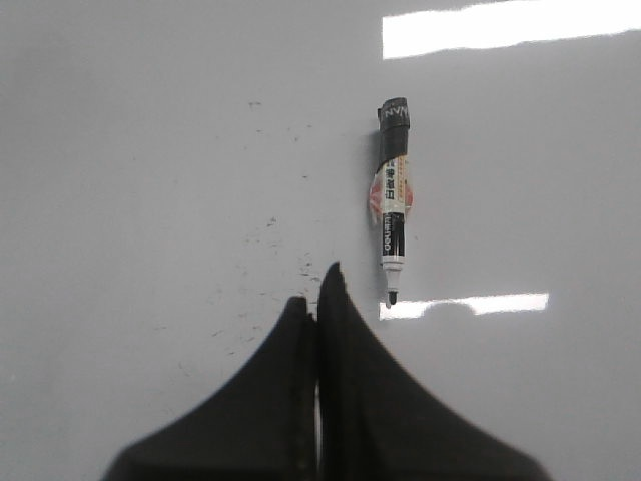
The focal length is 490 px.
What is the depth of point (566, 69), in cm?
36.1
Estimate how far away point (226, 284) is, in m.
0.338
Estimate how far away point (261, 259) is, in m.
0.340
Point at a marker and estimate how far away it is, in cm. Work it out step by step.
Position in the image: (393, 114)
Edge pixels: (393, 99), (393, 304)
Apparent size = 304 − 99 = 205 px
Actual size ≈ 13.6 cm
Depth = focal length × actual size ÷ apparent size = 490 × 13.6 ÷ 205 = 32.5 cm
